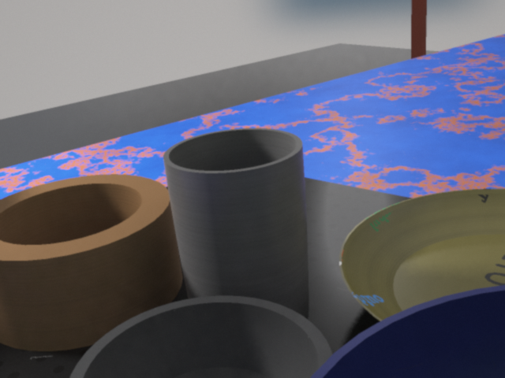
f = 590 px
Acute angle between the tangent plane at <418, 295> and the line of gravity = 90°
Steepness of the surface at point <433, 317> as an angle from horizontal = 88°
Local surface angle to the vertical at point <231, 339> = 22°
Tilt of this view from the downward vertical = 68°
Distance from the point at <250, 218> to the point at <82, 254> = 3.1 in
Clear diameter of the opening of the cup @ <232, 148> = 2.2 in
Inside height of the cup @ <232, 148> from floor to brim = 3.2 in
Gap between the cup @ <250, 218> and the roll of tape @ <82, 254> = 0.5 in
